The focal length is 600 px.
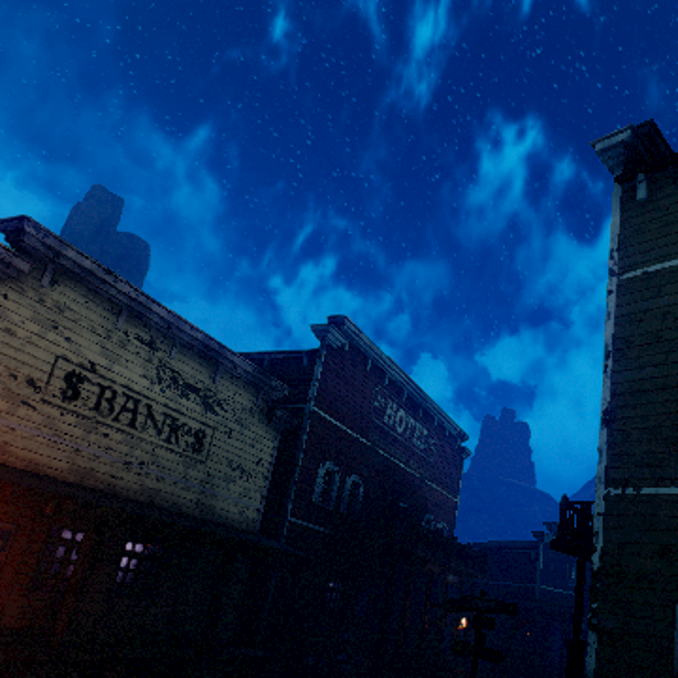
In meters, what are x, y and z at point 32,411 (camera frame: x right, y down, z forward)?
(-6.20, 1.58, 13.38)

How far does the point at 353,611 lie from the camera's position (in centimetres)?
2350

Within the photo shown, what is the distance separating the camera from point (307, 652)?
61.1ft

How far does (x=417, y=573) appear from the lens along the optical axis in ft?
94.2

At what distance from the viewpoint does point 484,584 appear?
36135mm

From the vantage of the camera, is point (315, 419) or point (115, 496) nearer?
point (115, 496)

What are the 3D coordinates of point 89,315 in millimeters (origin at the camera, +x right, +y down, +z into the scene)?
(-5491, -432, 14652)

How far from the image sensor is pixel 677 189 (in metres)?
10.5

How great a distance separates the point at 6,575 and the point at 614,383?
482 inches

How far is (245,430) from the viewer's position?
18.7 m

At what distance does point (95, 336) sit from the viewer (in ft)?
48.3

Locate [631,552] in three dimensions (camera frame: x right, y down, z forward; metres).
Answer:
(4.44, 3.24, 8.35)

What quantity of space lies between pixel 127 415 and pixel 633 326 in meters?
11.6

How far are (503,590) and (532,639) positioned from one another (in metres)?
3.68

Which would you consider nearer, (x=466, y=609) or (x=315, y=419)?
(x=466, y=609)

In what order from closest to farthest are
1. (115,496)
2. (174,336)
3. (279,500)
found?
(115,496), (174,336), (279,500)

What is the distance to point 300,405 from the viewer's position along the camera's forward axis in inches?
868

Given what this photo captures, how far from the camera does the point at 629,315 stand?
10.1 meters

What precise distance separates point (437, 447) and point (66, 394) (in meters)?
21.3

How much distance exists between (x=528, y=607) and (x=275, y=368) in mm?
19077

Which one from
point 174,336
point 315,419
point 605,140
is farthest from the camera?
point 315,419

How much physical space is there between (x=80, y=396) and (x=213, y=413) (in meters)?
4.11

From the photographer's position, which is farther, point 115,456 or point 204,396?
point 204,396
